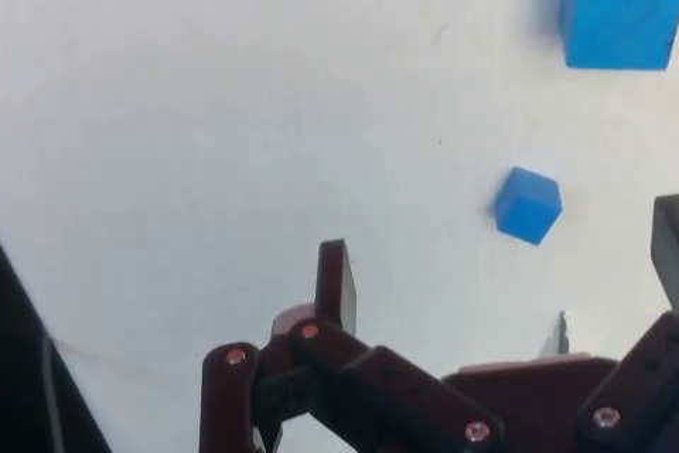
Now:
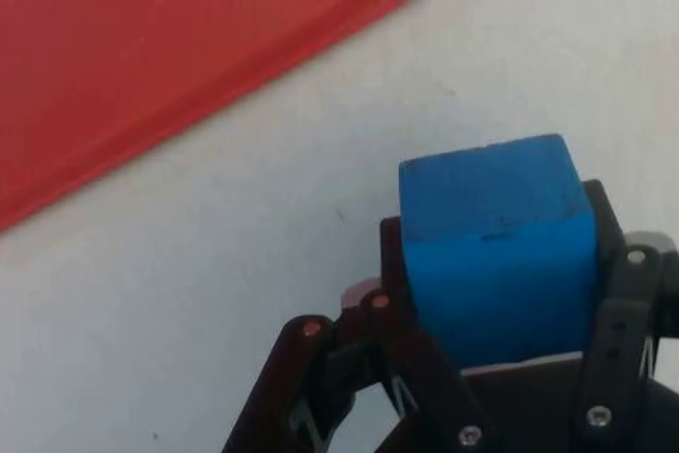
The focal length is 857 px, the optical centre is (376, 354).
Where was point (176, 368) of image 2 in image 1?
out of view
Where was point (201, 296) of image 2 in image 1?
out of view
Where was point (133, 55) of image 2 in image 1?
out of view
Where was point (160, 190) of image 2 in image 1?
out of view
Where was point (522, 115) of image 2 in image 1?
out of view
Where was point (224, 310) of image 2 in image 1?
out of view
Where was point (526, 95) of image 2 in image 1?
out of view
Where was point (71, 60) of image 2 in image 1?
out of view
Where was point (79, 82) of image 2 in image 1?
out of view
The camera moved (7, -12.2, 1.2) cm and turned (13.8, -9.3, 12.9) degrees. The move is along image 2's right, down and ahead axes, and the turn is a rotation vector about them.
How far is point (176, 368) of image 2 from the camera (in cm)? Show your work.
Same point in image 1: out of view, so can't triangulate
Depth by eye ~ 44.3 cm
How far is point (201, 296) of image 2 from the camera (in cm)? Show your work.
Same point in image 1: out of view, so can't triangulate
Depth by eye ~ 41.9 cm
